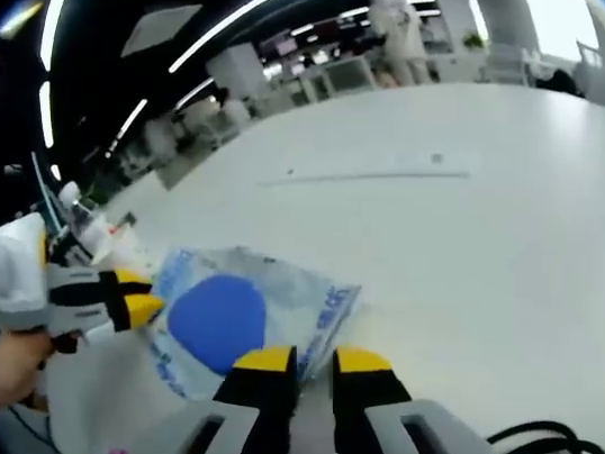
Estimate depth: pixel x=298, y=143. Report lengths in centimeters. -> Approx. 45.5 cm
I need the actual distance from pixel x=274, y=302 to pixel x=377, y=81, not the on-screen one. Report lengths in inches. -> Approx. 90.1 in
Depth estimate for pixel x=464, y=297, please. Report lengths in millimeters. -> Approx. 112 mm
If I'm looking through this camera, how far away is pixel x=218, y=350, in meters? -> Approx. 0.136 m
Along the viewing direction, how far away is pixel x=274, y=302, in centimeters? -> Approx. 15.3 cm
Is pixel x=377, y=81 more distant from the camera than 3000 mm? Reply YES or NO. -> NO
